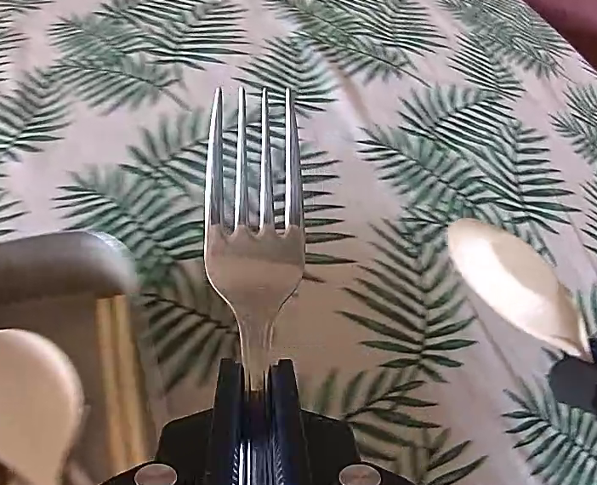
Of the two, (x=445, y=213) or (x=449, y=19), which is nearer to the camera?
(x=445, y=213)

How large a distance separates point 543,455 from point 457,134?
24.9 centimetres

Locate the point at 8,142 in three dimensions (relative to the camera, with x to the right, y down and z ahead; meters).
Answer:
(-0.199, -0.070, 0.318)

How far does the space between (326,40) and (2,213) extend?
30.9 cm

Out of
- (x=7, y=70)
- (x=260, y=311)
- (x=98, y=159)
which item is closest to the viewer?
(x=260, y=311)

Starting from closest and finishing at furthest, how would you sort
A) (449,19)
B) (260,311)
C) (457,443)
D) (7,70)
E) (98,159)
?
1. (260,311)
2. (457,443)
3. (98,159)
4. (7,70)
5. (449,19)

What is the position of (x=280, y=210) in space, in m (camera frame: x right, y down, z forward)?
(-0.008, -0.013, 0.221)

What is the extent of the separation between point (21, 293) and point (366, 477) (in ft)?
0.733

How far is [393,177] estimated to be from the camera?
353 mm

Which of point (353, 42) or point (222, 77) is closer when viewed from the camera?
point (222, 77)

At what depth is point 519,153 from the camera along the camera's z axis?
15.59 inches

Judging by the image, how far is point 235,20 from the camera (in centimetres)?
44.4

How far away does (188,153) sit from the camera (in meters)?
0.335

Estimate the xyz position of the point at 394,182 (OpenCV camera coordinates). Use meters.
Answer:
(0.065, -0.041, 0.351)

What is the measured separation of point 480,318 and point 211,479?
24.9 cm

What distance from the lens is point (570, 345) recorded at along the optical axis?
0.160m

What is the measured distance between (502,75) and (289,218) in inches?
16.12

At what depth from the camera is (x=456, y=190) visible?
358mm

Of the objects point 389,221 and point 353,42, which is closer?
point 389,221

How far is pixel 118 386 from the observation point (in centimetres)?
23.7

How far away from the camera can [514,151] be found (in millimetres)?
396

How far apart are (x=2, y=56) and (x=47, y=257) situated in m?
0.257

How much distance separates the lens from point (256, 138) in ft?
0.535
